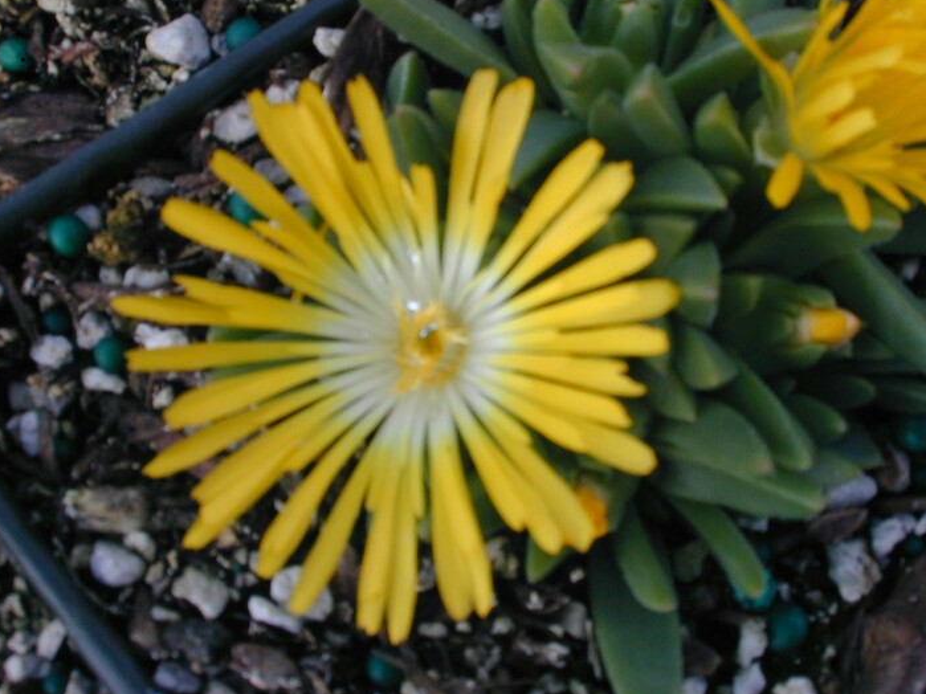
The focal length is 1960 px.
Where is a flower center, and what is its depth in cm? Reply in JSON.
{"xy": [428, 346], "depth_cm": 14.4}
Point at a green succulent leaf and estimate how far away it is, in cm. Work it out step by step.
Location: (812, 235)
Edges: (726, 258), (900, 216)
Apparent size = sqrt((900 - 726)^2 + (258 - 216)^2) = 179 px
Real size ≈ 1.3 cm
Depth = focal length * real size / apparent size = 1960 * 1.3 / 179 = 14.2 cm
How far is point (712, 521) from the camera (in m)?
0.151
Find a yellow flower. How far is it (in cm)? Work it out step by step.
Location: (410, 348)
Edges: (258, 571), (588, 142)
Apparent size = sqrt((588 - 258)^2 + (571 - 142)^2) = 541 px
Real size ≈ 3.9 cm
Depth = focal length * real size / apparent size = 1960 * 3.9 / 541 = 14.1 cm
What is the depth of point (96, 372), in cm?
16.8
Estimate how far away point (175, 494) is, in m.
0.166
